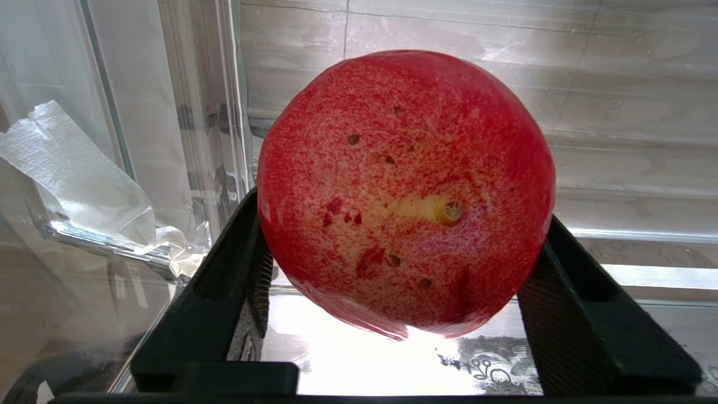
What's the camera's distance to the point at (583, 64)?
0.918 metres
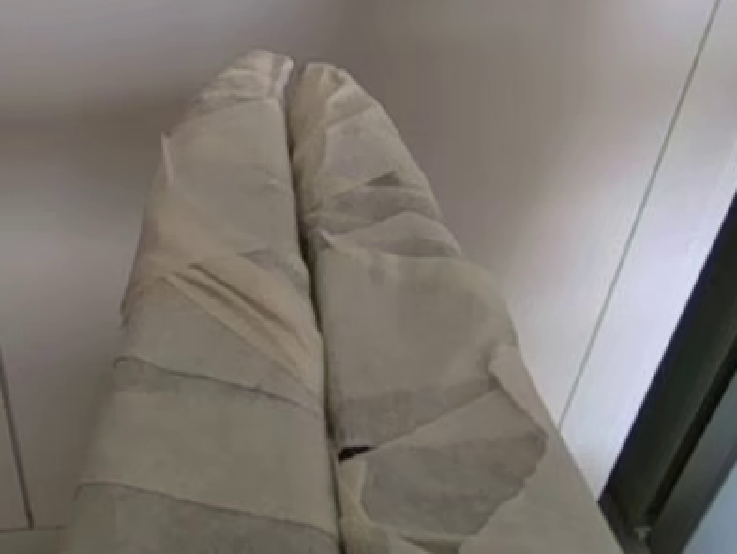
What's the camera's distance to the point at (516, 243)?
0.889 metres
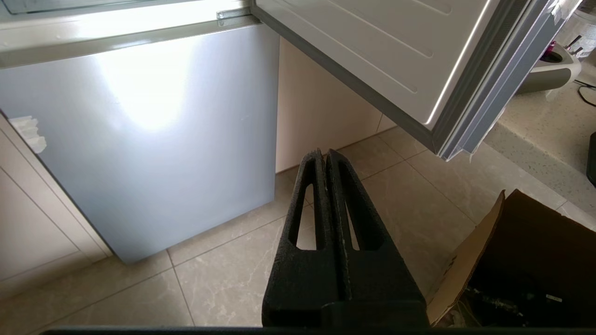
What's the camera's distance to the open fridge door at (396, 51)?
0.432 metres
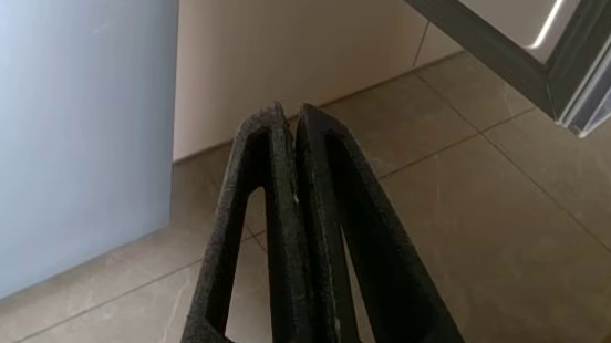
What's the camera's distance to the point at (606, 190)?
1.581 metres
